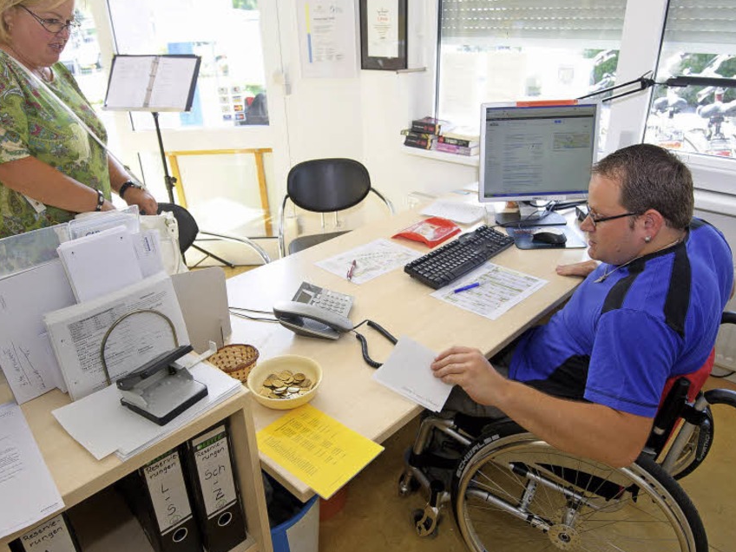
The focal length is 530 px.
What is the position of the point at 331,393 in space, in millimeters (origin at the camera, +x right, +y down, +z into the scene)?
(-84, 267, 1219)

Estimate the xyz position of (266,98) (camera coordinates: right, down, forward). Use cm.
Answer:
(-63, -111, 326)

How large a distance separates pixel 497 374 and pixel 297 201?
170 centimetres

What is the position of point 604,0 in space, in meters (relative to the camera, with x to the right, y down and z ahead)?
(1.05, -1.24, 2.45)

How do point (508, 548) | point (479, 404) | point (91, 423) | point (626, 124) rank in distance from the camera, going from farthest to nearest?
point (626, 124)
point (508, 548)
point (479, 404)
point (91, 423)

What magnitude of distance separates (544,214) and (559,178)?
18 cm

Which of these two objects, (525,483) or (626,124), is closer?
(525,483)

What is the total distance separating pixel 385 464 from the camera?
2032mm

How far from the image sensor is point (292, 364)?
49.3 inches

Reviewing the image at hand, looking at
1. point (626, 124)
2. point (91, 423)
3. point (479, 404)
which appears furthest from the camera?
point (626, 124)

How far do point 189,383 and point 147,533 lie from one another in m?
0.42

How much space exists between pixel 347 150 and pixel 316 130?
23 centimetres

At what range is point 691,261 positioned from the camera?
116 centimetres

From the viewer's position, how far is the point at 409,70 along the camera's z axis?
9.76 feet

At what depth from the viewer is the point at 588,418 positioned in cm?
111

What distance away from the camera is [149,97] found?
103 inches

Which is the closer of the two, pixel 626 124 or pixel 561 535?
pixel 561 535

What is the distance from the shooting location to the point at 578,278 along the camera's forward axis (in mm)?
1747

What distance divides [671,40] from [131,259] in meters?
2.42

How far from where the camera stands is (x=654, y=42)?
2.32 meters

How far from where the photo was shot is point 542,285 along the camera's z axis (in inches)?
66.9

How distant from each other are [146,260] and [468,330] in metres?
0.85

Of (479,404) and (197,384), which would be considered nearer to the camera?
(197,384)
